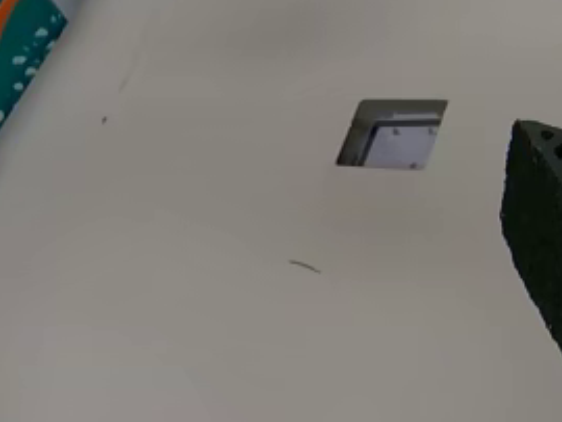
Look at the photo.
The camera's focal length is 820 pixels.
1. Report the depth value at the surface at (271, 211). Report lengths in millimeters.
514 millimeters
2. How far back from the lens is the surface at (175, 65) (millimeters)?
646 millimeters
3. How far from the camera would you say the surface at (142, 373) is (millimeters)?
496 millimeters
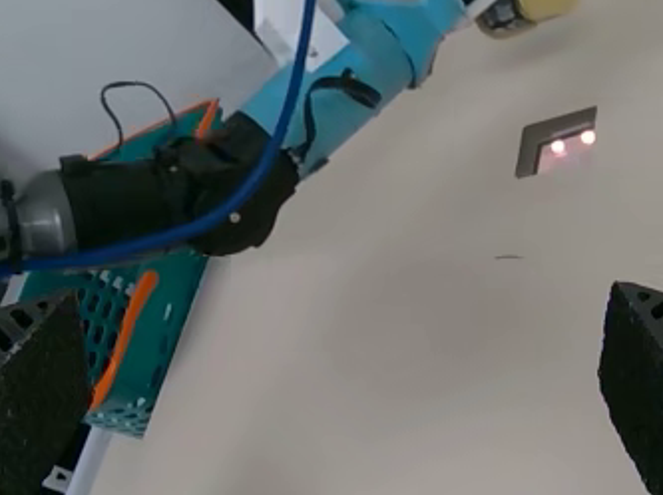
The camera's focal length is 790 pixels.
4. Report the depth value at the surface at (110, 325). Report lengths in millimeters.
973 millimeters
5. How far back from the lens is the surface at (357, 430) (millimeters)?
560 millimeters
6. How far from the camera would you say the surface at (510, 94) is (millimeters)?
641 millimeters
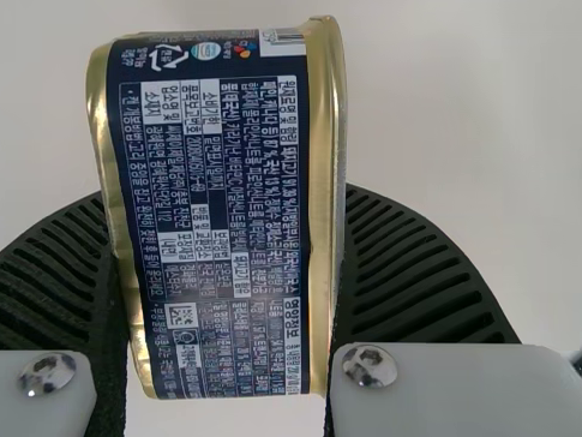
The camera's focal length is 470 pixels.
7. Report the depth value at the surface at (497, 259). Report lengths in millimeters.
280 millimeters
8. How far back from the lens is the surface at (283, 294) (millimeters)?
98 millimeters
9. How far from the camera would you say the surface at (192, 306) is (millimeters)?
98 millimeters
